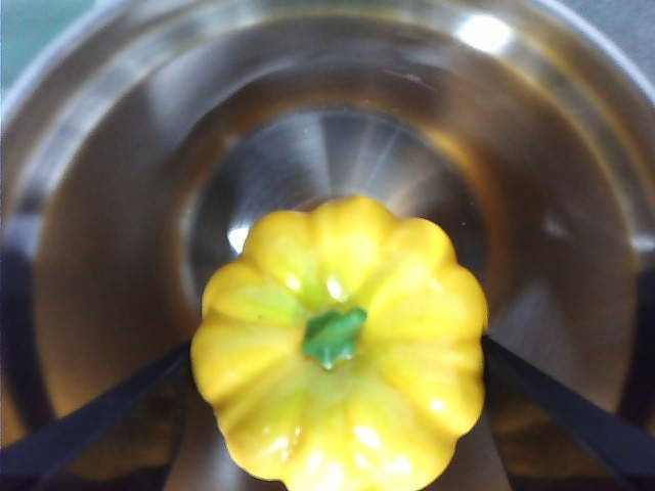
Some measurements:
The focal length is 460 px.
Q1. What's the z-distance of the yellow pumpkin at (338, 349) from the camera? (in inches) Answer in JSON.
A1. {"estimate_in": 3.9}

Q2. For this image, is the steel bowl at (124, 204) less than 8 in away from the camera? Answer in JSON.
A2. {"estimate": true}

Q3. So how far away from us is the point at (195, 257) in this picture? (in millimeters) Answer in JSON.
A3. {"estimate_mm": 185}

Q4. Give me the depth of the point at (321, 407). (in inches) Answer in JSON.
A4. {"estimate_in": 4.0}

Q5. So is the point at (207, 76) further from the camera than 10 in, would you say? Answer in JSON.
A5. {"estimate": false}

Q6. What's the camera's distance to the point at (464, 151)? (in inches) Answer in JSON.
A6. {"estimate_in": 7.1}

